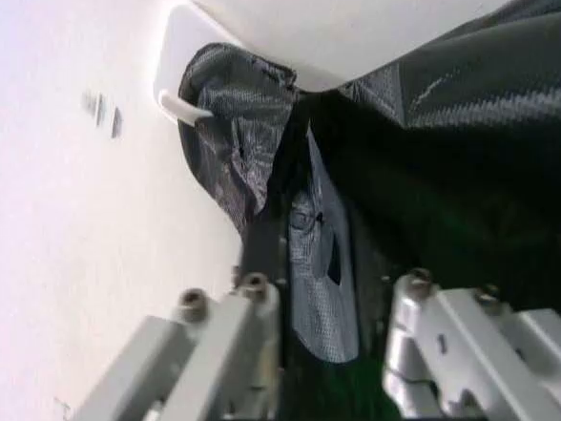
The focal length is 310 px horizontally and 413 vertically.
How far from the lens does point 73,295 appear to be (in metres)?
0.26

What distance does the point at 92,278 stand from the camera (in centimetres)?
24.7

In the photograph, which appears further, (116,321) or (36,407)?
(36,407)

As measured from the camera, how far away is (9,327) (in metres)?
0.31

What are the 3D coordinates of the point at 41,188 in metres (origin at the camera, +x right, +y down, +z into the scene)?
(-0.179, -0.012, 0.230)

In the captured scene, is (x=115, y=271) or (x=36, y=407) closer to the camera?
(x=115, y=271)

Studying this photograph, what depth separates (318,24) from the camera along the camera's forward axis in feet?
0.46

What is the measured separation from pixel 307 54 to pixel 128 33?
102 millimetres

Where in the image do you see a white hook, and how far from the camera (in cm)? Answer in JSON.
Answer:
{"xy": [185, 103], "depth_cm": 13.1}

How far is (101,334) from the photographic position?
10.51 inches

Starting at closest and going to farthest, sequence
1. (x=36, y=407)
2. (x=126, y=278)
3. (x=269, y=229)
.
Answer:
(x=269, y=229) < (x=126, y=278) < (x=36, y=407)

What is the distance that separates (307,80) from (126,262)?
0.17 metres

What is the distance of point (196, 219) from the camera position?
198 mm

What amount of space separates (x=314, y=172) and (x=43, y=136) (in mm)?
203

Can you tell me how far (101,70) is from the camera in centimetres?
18.2

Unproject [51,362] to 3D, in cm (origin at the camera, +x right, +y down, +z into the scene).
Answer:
(-22.8, 11.3, 30.6)

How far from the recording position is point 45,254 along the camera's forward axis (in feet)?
0.83
